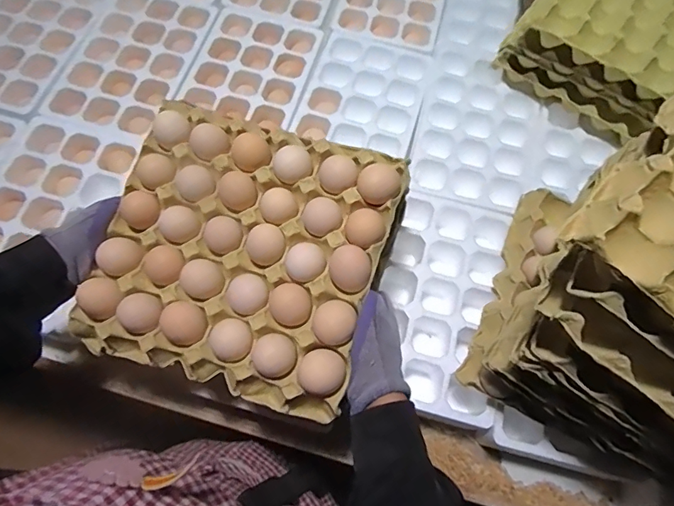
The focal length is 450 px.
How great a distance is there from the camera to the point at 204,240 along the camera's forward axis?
0.470m

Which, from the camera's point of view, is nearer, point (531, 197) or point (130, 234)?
point (130, 234)

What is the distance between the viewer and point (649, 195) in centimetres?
34.9

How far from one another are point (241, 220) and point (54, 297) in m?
0.191

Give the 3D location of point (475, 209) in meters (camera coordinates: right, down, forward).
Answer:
(0.201, -0.064, 0.658)

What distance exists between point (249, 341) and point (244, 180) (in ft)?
0.560

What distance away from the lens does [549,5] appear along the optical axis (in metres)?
0.632

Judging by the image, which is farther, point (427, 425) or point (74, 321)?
point (427, 425)

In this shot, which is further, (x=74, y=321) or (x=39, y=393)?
(x=39, y=393)

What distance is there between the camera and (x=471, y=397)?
0.602 m

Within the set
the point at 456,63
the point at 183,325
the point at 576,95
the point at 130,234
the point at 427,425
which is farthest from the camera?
the point at 456,63

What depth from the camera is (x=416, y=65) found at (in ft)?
2.505

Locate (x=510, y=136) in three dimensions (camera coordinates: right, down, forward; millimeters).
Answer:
(277, -187, 722)

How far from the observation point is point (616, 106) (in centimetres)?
67.0

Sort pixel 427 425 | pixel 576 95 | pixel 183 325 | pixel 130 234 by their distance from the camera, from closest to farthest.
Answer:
pixel 183 325
pixel 130 234
pixel 427 425
pixel 576 95

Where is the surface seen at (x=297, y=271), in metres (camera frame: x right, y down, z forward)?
(-0.040, 0.019, 0.452)

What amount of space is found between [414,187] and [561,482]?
0.444 meters

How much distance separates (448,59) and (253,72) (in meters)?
0.332

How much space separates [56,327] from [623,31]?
2.855 feet

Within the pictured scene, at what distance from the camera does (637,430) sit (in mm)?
394

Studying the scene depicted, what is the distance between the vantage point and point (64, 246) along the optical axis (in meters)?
0.438

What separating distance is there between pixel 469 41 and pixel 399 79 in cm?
15.8

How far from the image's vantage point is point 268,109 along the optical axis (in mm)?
709
